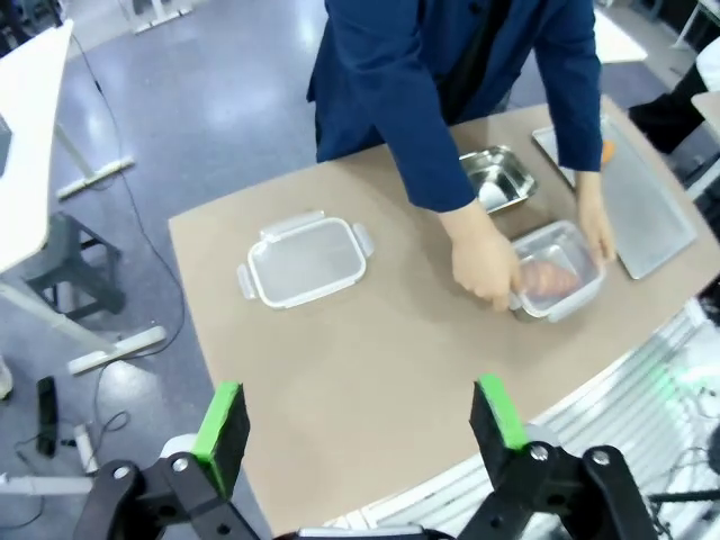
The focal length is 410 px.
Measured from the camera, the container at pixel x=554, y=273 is 66 cm away.
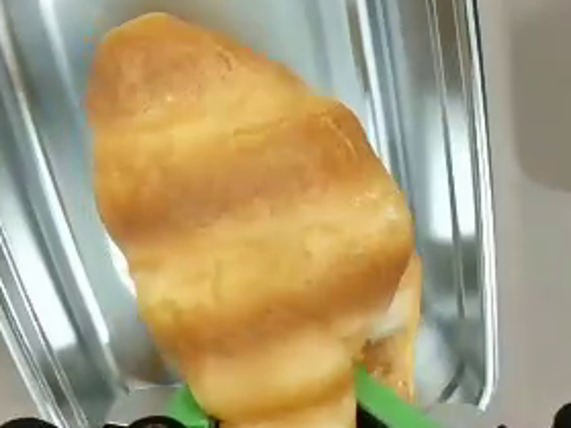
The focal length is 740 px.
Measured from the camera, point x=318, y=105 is 11 cm away.
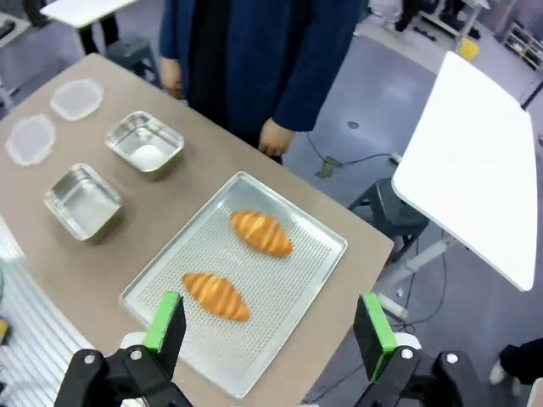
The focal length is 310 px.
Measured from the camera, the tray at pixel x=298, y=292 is 61 cm away.
